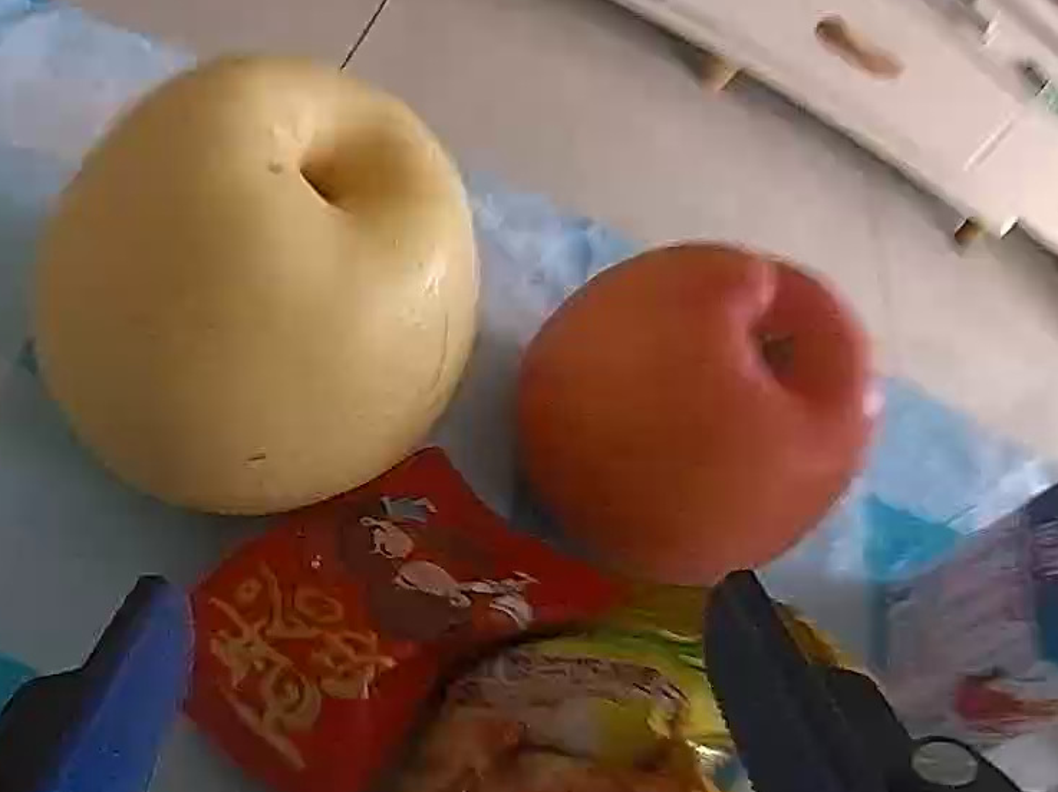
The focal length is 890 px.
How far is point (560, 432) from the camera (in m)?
0.17
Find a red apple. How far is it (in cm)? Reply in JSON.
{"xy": [692, 406], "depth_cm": 15.0}
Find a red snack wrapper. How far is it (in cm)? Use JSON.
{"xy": [333, 620], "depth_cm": 13.6}
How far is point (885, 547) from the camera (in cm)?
22.4
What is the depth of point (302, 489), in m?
0.14
